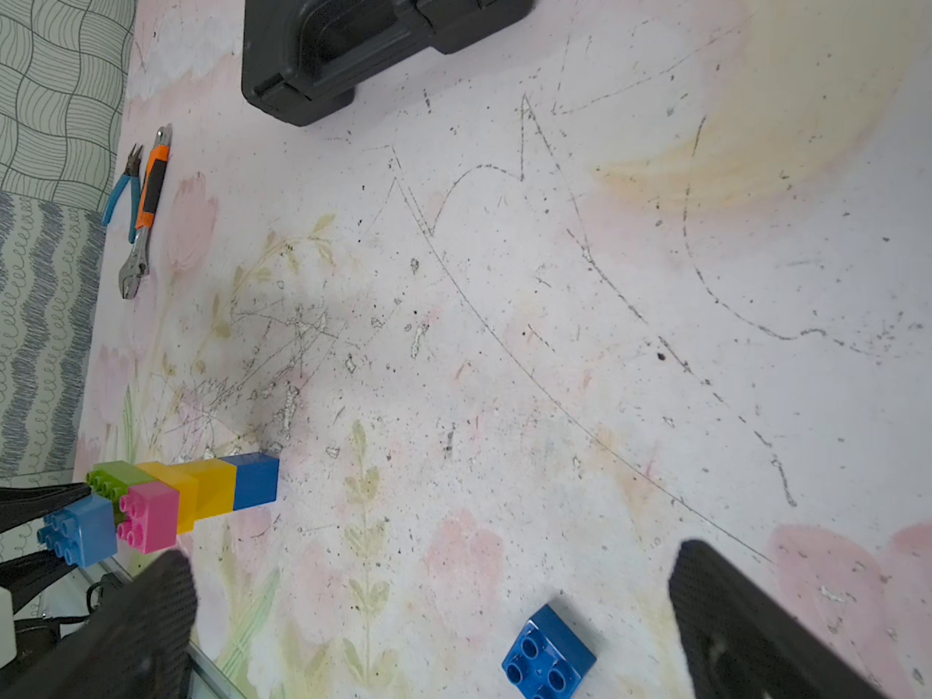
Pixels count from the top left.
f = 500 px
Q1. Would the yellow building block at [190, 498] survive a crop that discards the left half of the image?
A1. no

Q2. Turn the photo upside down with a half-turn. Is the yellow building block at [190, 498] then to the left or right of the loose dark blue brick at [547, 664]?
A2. right

